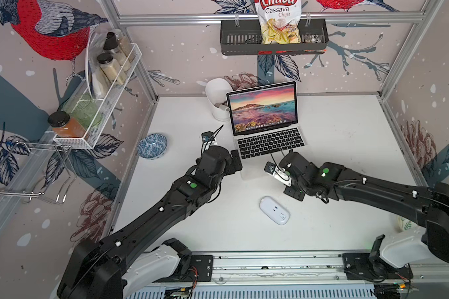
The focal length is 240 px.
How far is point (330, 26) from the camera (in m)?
1.02
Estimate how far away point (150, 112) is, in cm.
124.0
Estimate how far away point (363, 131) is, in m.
1.08
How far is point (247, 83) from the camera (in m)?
1.24
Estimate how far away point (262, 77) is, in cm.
122.1
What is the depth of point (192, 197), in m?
0.56
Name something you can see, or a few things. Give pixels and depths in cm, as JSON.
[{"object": "red cassava chips bag", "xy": [279, 9], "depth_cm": 84.1}, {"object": "green glass jar", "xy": [89, 113], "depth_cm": 67.8}, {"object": "blue patterned ceramic bowl", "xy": [153, 146], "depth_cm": 103.3}, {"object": "white wire spice shelf", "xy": [110, 58], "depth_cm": 76.7}]
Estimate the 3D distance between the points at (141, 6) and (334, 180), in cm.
90.9
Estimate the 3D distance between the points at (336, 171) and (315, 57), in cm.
69.9
